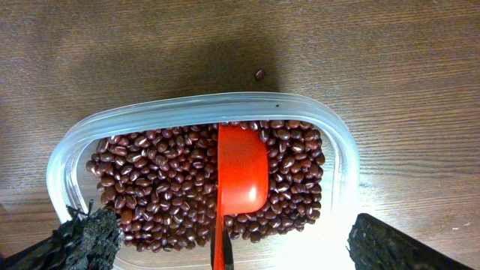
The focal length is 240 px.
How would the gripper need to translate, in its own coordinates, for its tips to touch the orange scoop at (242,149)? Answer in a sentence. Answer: To touch the orange scoop, the robot must shift its gripper 3 millimetres right, 6 millimetres up and 50 millimetres forward.
